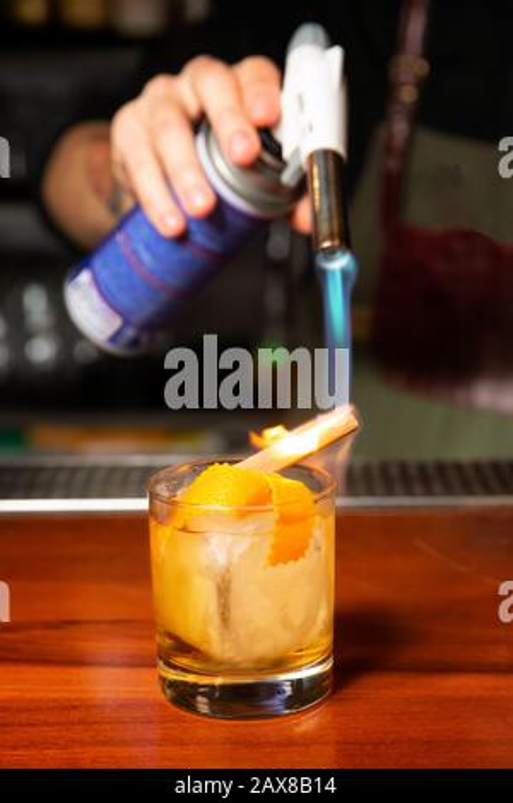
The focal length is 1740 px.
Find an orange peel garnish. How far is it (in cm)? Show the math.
Pixel: (255, 496)
Edge pixels: (192, 482), (312, 525)
Span in pixels = √((312 - 192)² + (525 - 482)²) = 127 px
Real span ≈ 5.1 cm
Depth = focal length · real span / span in pixels = 1740 · 5.1 / 127 = 69.9 cm
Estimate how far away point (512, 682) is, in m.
0.74
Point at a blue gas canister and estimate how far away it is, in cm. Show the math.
Pixel: (178, 265)
Edge pixels: (82, 332), (281, 158)
Span in pixels = √((281 - 82)² + (332 - 158)²) = 264 px
Real span ≈ 14.5 cm
Depth = focal length · real span / span in pixels = 1740 · 14.5 / 264 = 95.6 cm
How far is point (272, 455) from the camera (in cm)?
72.8
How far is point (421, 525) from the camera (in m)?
0.95
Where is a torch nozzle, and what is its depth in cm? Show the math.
Pixel: (327, 200)
Edge pixels: (324, 151), (332, 250)
Span in pixels = √((332 - 324)² + (250 - 151)²) = 99 px
Real span ≈ 4.5 cm
Depth = focal length · real span / span in pixels = 1740 · 4.5 / 99 = 79.1 cm
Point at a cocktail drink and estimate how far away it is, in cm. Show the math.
Pixel: (241, 588)
Edge pixels: (235, 465), (252, 715)
Span in pixels = √((252 - 235)² + (715 - 465)²) = 251 px
Real span ≈ 10.1 cm
Depth = focal length · real span / span in pixels = 1740 · 10.1 / 251 = 70.0 cm
